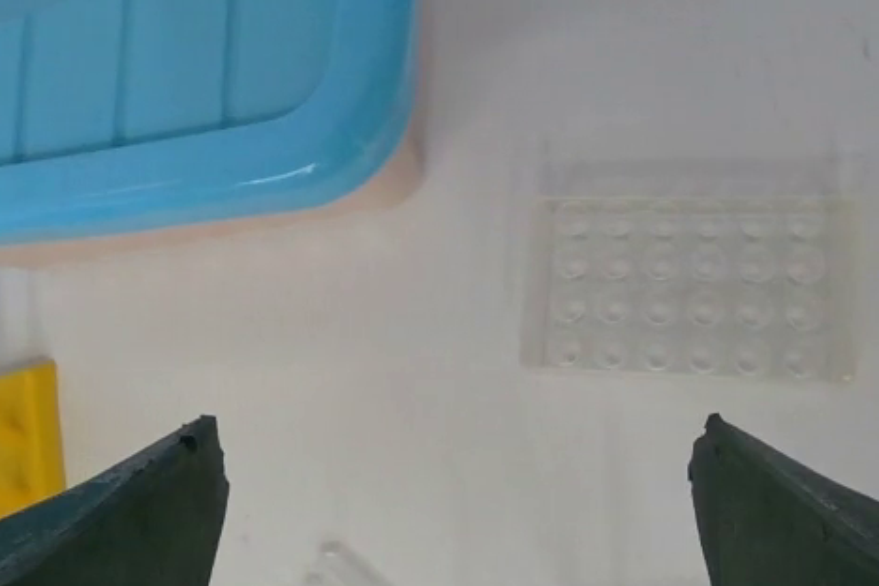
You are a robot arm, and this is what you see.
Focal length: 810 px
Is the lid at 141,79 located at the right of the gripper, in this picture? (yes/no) No
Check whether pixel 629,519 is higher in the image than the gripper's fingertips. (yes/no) No
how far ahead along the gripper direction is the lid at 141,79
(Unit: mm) 163 millimetres
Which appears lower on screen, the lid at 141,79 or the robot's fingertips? The robot's fingertips
